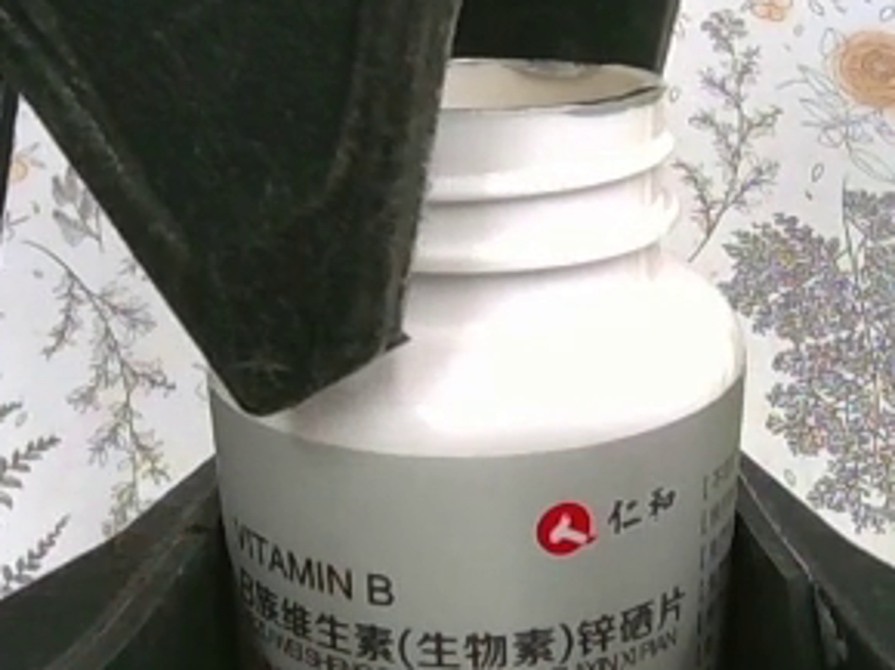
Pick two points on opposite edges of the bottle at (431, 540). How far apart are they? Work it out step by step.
Physical span ~ 4.5 cm
Endpoints: (229, 540), (729, 540)
Apparent span = 729 - 229 = 500 px
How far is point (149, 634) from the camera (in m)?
0.093
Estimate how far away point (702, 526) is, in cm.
10.6
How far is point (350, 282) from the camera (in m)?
0.082
